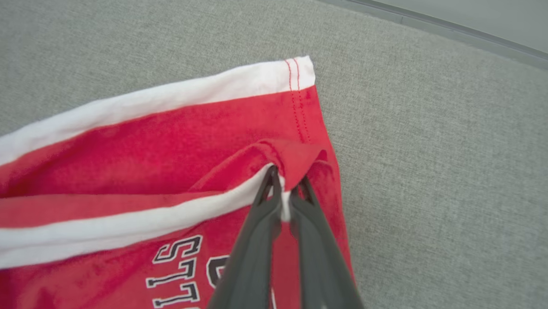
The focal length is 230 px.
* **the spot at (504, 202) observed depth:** 6.0 in
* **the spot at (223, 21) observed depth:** 6.8 in
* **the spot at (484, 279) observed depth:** 5.7 in
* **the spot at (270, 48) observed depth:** 6.7 in
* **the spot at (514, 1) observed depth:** 13.4 in
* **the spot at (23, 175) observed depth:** 5.7 in
